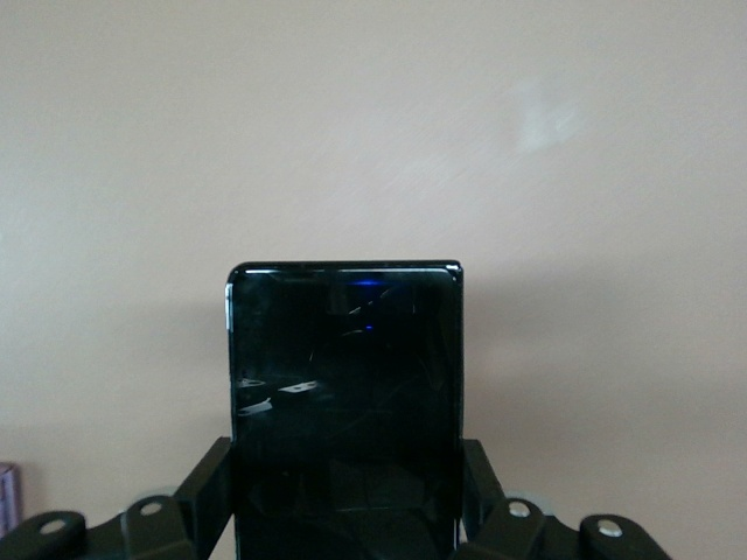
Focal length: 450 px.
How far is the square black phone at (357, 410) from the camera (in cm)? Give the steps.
Physical size ~ 6.8 cm
Endpoints: (231, 410), (461, 410)
Apparent size = 461 - 231 = 230 px
Depth = focal length * physical size / apparent size = 450 * 6.8 / 230 = 13.3 cm
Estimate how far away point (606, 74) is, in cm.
20.5
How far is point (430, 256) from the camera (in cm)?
21.9
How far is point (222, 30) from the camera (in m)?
0.215
